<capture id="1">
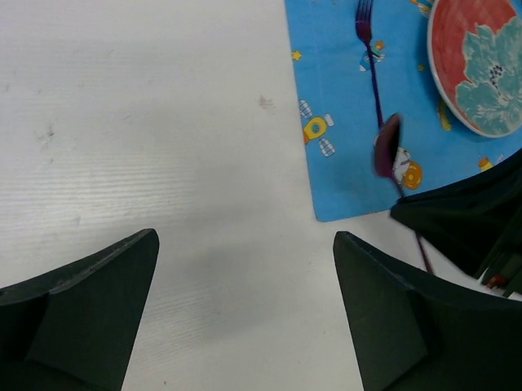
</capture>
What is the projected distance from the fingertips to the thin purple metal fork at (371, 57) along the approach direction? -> around 0.288 metres
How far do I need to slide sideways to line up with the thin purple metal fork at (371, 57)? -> right 0.139 metres
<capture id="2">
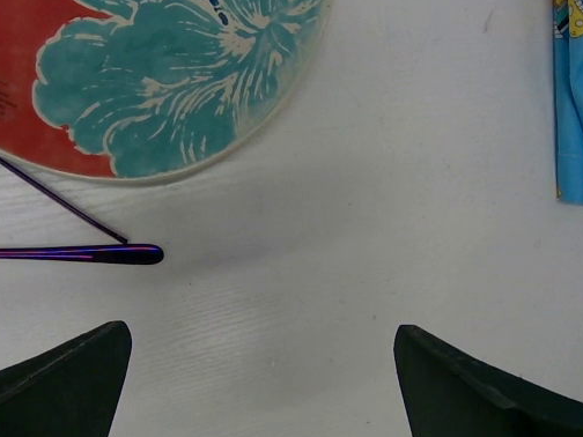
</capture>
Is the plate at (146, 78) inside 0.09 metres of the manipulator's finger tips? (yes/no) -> no
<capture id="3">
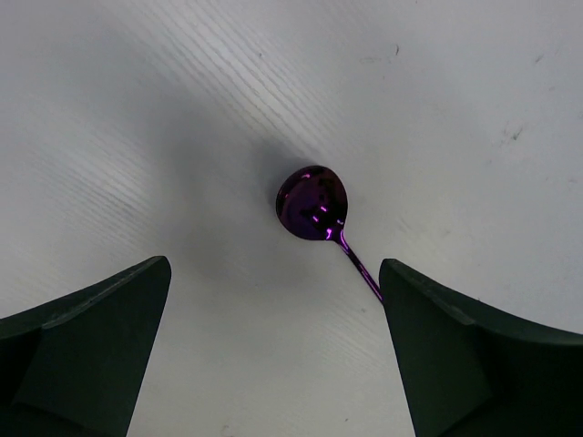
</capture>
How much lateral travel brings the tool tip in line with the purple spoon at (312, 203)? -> right 0.018 metres
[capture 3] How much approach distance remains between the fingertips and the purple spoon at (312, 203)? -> around 0.040 metres
